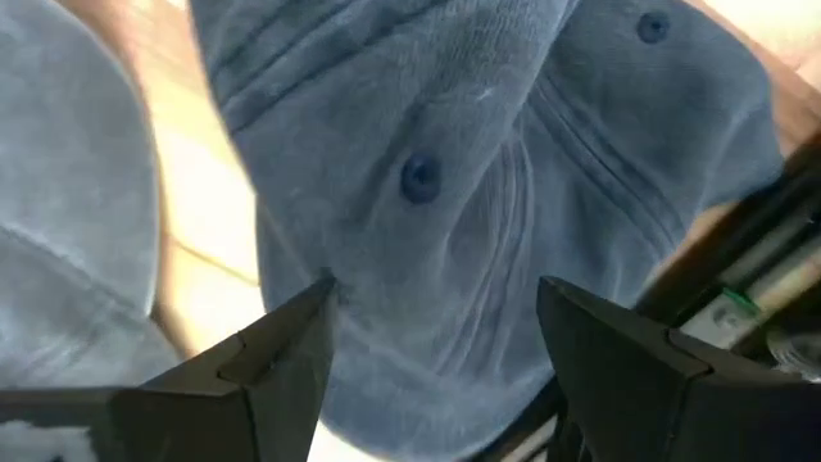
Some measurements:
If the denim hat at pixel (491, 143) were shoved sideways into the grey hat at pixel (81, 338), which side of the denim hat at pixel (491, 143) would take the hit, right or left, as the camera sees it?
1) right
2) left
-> 2
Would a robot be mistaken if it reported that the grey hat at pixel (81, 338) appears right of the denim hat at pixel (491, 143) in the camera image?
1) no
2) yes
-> 2
